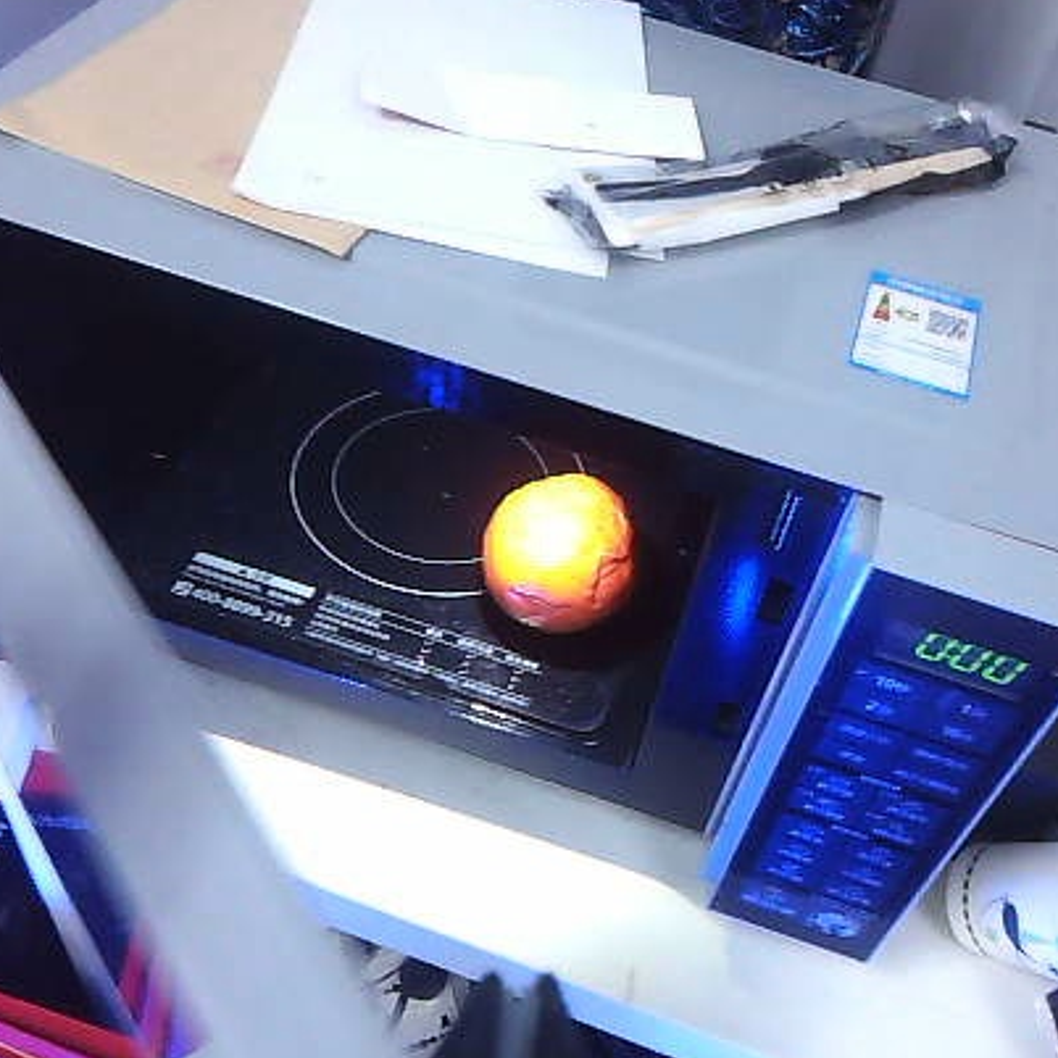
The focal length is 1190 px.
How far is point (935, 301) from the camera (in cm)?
46.4
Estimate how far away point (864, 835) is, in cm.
47.2
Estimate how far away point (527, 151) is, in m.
0.480
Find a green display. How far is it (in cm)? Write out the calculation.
Pixel: (943, 651)
Opposite edges: (916, 642), (1021, 676)
Apparent span = √((1021 - 916)² + (676 - 642)²) = 110 px
True span ≈ 3.5 cm
Distance from the camera = focal length · true span / apparent span = 1190 · 3.5 / 110 = 37.9 cm
